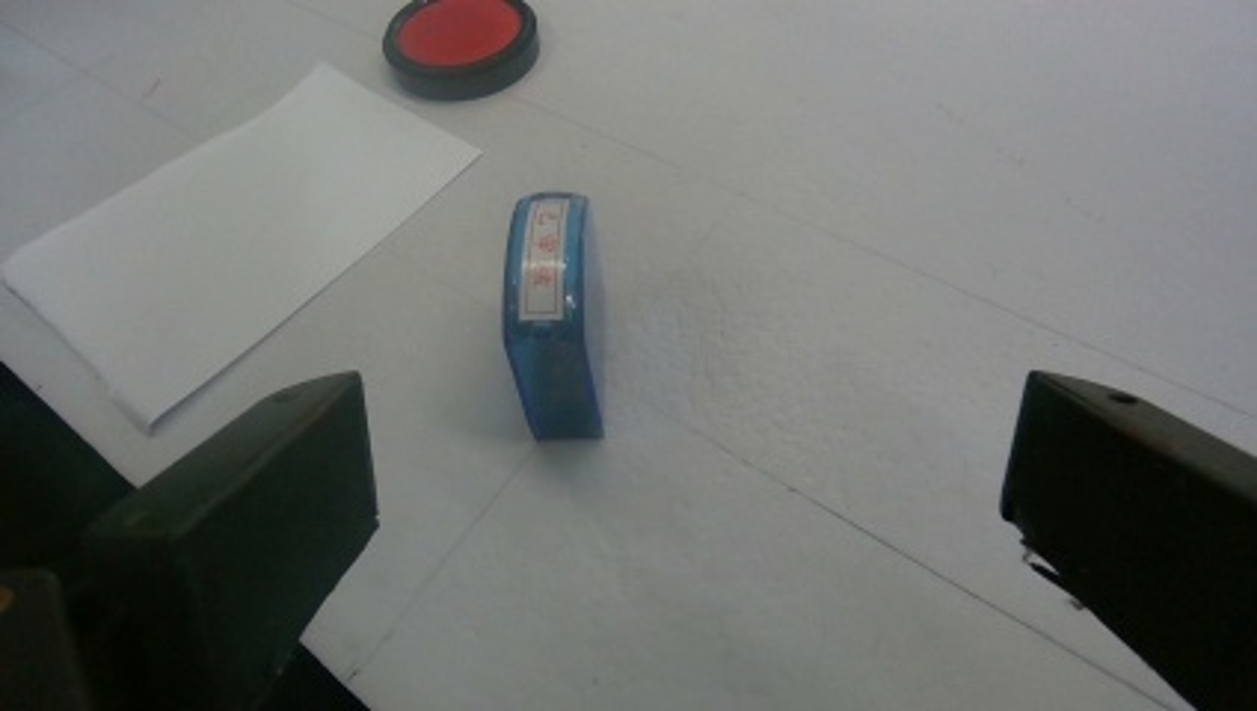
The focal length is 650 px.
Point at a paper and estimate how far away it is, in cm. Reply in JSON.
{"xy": [223, 241], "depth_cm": 24.3}
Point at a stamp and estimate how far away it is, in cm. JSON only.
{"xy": [555, 312], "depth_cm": 15.0}
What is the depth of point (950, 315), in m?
0.21
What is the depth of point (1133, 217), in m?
0.23
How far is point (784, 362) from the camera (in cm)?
20.3
